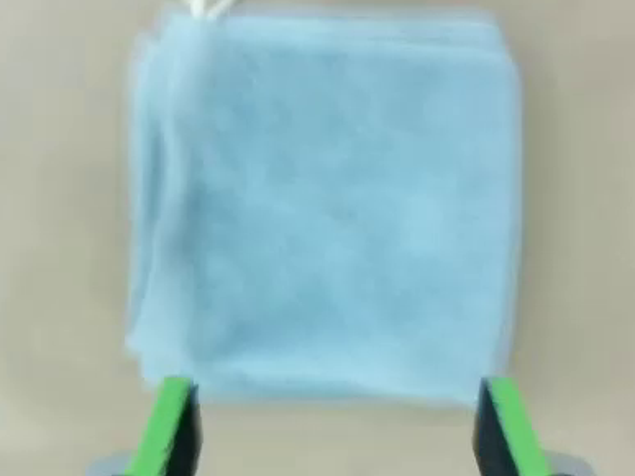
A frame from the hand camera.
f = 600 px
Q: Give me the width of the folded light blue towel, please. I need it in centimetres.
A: 19
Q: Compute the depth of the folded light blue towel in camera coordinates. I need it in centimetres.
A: 27
